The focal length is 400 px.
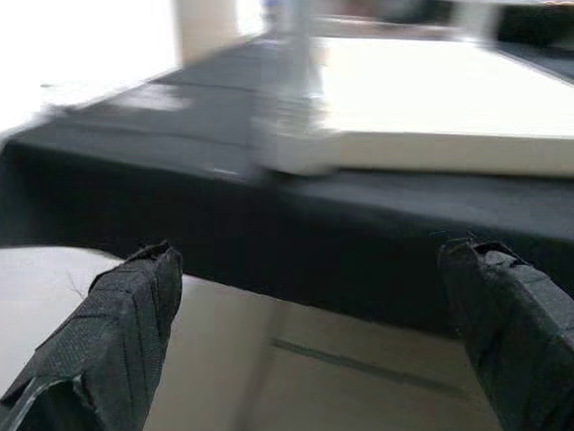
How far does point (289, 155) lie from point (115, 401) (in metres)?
0.259

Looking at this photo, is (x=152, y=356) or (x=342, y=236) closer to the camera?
(x=152, y=356)

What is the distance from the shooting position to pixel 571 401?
6.4 cm

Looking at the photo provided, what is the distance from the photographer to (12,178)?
1.245ft

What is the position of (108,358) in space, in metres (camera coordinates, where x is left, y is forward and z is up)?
(0.029, 0.064, -0.023)

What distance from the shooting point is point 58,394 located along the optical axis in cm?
5.6

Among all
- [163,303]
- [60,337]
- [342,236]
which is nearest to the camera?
[60,337]

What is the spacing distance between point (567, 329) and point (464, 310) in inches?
1.05

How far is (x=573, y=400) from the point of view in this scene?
0.063 meters

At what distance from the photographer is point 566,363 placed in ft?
0.209

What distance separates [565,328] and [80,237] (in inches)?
16.11

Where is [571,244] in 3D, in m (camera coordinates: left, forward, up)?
(-0.181, 0.257, -0.018)

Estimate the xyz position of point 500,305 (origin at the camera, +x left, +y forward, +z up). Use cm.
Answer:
(-4.2, 7.9, -1.8)

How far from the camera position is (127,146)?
379 mm

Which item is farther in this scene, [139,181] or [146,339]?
[139,181]

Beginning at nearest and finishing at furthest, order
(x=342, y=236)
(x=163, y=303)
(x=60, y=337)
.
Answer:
(x=60, y=337) < (x=163, y=303) < (x=342, y=236)

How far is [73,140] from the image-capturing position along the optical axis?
0.389m

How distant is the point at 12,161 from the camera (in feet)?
1.233

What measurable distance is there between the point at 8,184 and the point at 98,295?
0.388 meters

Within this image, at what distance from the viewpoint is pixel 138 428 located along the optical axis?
7.4 centimetres

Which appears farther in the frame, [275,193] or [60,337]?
[275,193]

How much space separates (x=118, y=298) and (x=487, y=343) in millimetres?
74

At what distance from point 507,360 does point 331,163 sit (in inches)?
10.14
